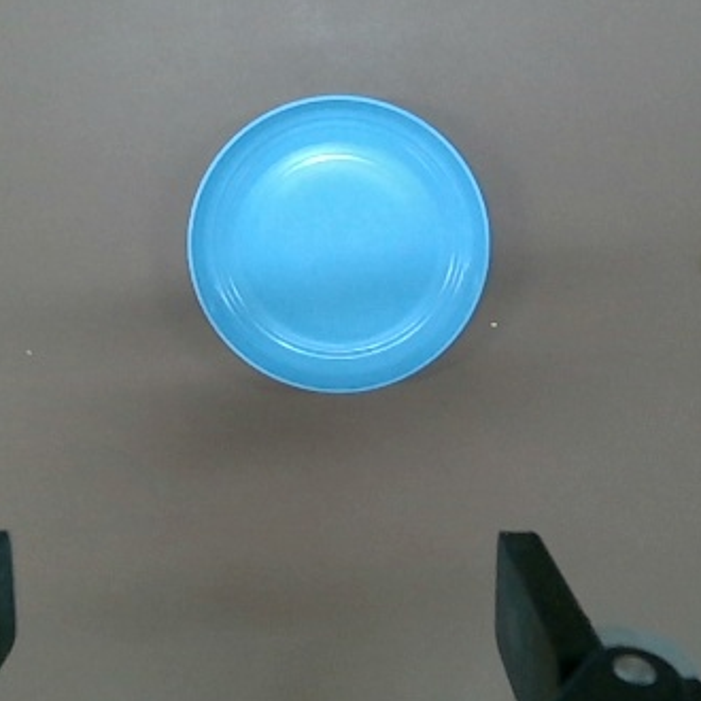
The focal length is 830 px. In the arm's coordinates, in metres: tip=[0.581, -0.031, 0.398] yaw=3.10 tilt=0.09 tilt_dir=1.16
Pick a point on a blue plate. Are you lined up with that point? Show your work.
Blue plate: at (336, 224)
Where the gripper would land: (311, 231)
Error right in the image ≈ 0.017 m
Error up in the image ≈ 0.005 m
Image right, in the arm's axes = (cos(yaw), sin(yaw)) = (cos(3.10), sin(3.10)) = (-0.999, 0.042)
Image up, in the arm's axes = (-sin(yaw), cos(yaw)) = (-0.042, -0.999)
Move = error right · image right + error up · image up = 0.017 · (-0.999, 0.042) + 0.005 · (-0.042, -0.999) = (-0.017, -0.004) m
New position = tip + move = (0.581, -0.031) + (-0.017, -0.004) = (0.564, -0.035) m
Length of the move = √((-0.017)² + (-0.004)²) = 0.017 m
Lined up (within 0.02 m)? 0.017 < 0.02, so yes
